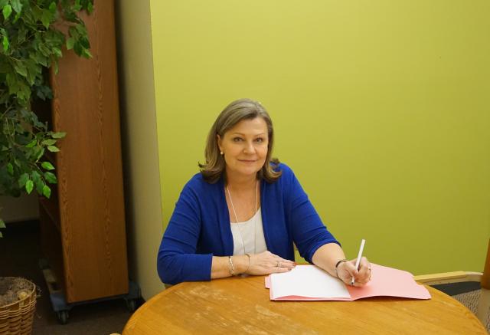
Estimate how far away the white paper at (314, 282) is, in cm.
164.3
